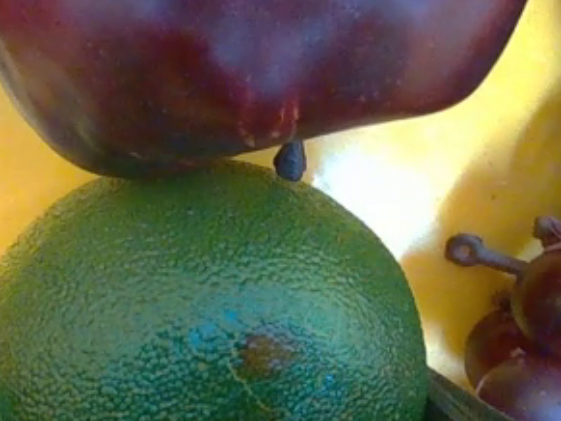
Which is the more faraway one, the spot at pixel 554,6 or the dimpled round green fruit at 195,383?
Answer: It's the spot at pixel 554,6.
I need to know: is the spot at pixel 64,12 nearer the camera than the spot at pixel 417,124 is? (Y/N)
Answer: Y
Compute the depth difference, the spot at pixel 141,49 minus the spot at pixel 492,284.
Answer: Around -9.4 centimeters, I think.
